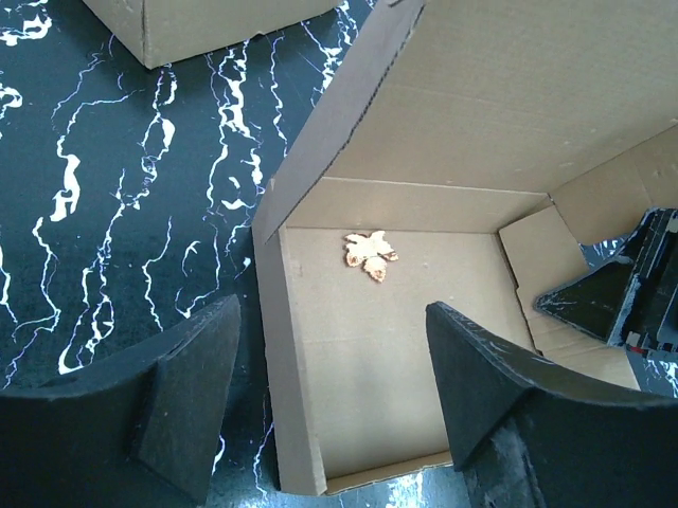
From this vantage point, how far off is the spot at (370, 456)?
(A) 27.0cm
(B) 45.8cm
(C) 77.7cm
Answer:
A
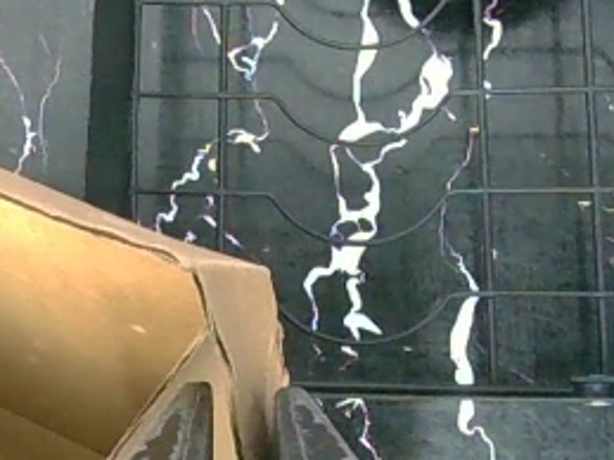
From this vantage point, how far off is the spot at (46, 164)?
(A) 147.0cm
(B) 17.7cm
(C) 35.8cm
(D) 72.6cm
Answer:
C
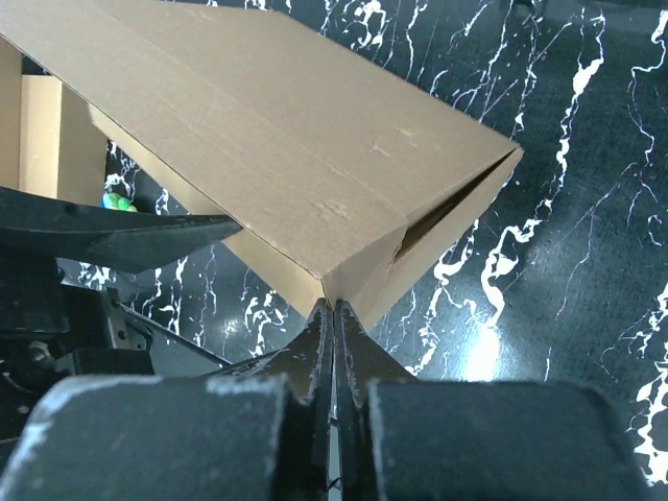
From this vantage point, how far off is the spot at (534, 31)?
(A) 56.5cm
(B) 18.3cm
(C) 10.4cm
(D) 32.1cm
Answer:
D
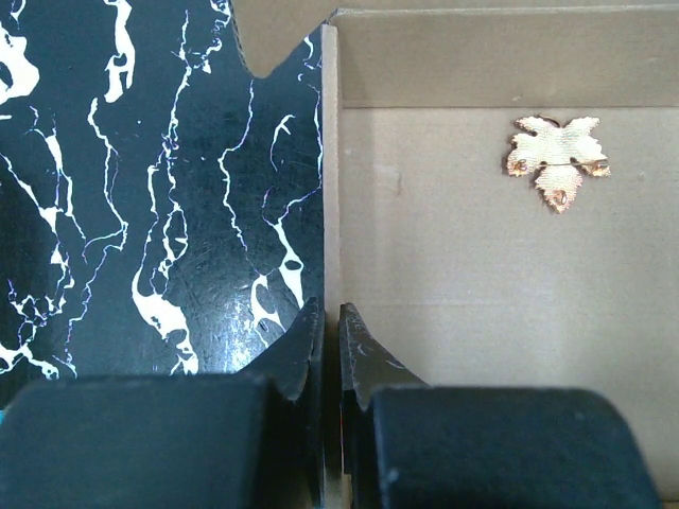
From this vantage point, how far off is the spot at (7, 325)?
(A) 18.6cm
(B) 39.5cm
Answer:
A
